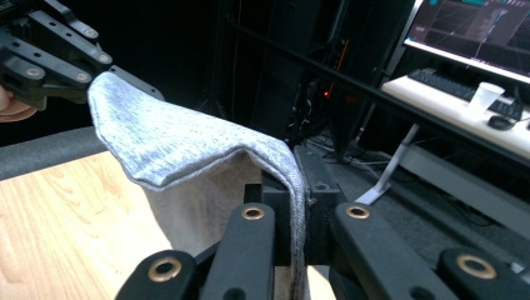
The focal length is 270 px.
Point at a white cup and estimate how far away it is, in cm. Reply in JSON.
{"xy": [484, 95], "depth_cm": 96.0}
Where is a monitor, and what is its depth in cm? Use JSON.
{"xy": [475, 30], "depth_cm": 109.7}
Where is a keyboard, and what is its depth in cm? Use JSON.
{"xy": [450, 81], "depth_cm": 117.1}
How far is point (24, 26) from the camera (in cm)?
16.5
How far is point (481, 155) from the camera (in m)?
0.786
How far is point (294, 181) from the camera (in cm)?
8.2
